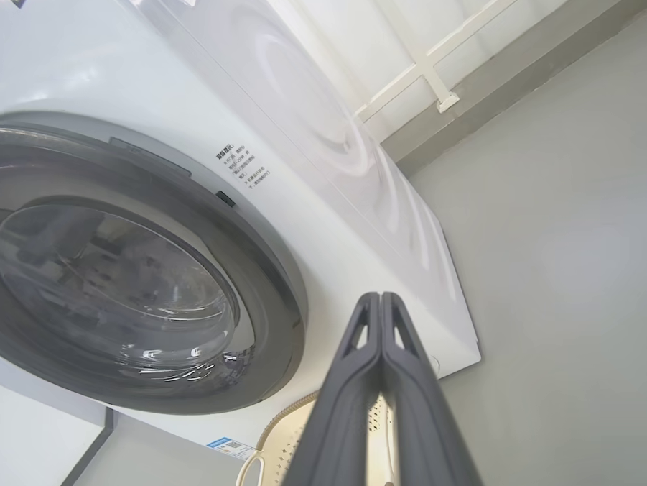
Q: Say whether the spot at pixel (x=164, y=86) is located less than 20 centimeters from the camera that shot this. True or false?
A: False.
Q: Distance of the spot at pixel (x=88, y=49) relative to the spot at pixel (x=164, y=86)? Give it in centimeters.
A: About 6.2 centimeters.
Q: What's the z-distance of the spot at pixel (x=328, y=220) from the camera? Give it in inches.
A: About 14.8 inches.
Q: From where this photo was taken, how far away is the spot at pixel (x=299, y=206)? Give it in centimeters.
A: About 37.0 centimeters.
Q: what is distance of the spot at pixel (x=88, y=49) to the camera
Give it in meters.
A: About 0.301 meters.
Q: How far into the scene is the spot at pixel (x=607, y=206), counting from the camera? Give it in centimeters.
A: About 52.9 centimeters.
